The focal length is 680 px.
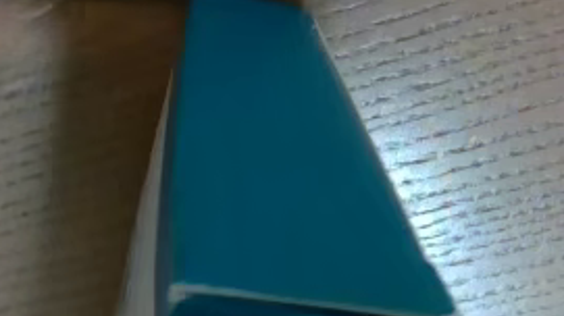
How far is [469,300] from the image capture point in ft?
0.52

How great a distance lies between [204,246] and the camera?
50 mm

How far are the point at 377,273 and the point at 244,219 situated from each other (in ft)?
0.04

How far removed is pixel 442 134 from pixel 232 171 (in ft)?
0.27

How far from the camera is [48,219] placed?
12.7 cm

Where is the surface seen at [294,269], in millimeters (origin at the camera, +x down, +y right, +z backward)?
(8, 1, -50)

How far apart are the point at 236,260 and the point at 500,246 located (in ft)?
0.38

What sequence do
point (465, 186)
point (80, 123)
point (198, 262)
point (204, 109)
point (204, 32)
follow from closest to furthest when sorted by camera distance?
point (198, 262) → point (204, 109) → point (204, 32) → point (80, 123) → point (465, 186)

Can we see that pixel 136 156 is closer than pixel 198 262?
No

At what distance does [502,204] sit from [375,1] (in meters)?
0.05

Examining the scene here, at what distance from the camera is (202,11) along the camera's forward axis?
102 mm

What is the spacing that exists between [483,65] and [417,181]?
0.99 inches

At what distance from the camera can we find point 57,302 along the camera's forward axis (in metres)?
0.14

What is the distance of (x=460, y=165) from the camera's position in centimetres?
14.0

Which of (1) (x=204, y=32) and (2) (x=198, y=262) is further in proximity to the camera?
(1) (x=204, y=32)

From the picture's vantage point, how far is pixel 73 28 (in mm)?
111

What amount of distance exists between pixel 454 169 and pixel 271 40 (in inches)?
2.36

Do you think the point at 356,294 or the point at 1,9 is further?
the point at 1,9

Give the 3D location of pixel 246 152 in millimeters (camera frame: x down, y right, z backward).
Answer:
(0, -4, -65)

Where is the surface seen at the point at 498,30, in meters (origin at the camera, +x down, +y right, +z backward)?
(-0.022, 0.037, -0.128)

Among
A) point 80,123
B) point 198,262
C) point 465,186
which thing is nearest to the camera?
point 198,262

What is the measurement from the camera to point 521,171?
14.4 cm

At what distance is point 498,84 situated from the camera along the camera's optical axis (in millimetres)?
133
